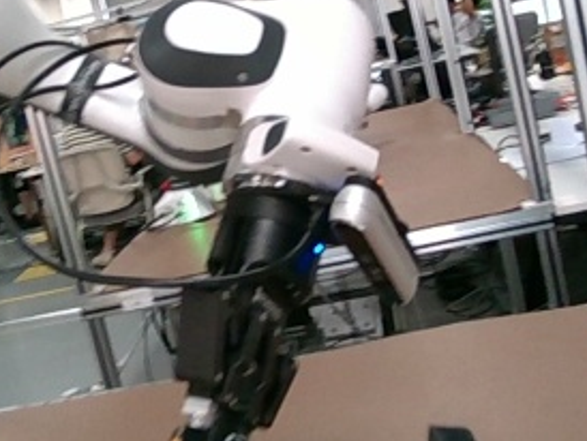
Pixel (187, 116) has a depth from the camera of 60.1 centimeters.
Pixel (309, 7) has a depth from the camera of 62.7 centimeters.
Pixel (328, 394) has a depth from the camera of 126.9 centimeters.
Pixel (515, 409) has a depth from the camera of 111.3 centimeters.
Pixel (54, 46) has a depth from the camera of 62.5 centimeters.
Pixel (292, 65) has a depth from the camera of 59.2 centimeters.
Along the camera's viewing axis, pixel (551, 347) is 126.0 centimeters out.
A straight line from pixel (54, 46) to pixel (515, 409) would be 77.5 centimeters long.
